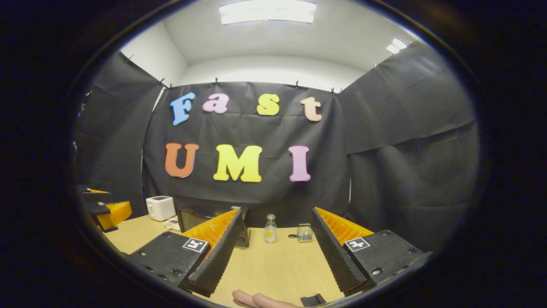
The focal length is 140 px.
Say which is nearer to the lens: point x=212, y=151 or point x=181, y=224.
Point x=181, y=224
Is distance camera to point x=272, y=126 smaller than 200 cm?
Yes
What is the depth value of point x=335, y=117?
123.0 cm
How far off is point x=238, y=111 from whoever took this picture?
112.5 cm
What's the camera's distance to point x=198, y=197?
92.3 cm
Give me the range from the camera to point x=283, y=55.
168.5 cm
